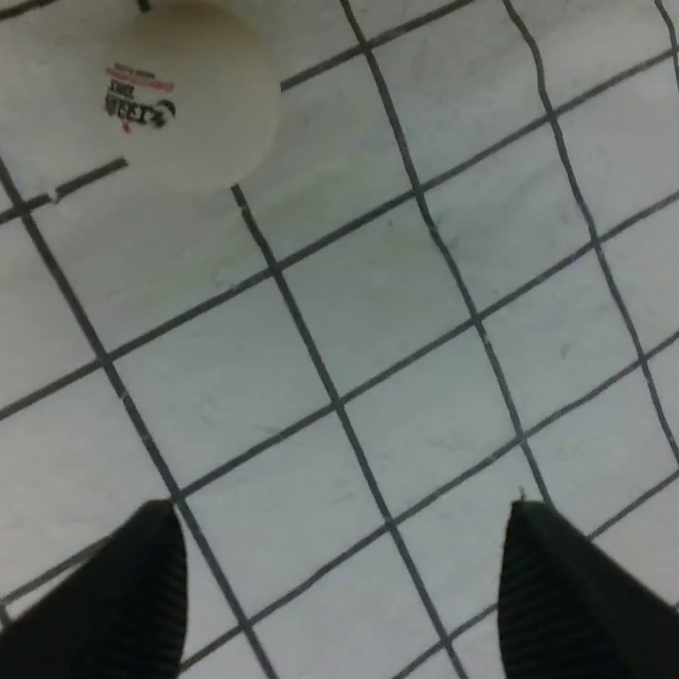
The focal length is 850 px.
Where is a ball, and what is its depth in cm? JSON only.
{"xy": [190, 74], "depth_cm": 18.2}
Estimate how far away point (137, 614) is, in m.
0.091
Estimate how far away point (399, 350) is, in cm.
23.5
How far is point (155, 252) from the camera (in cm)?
21.1
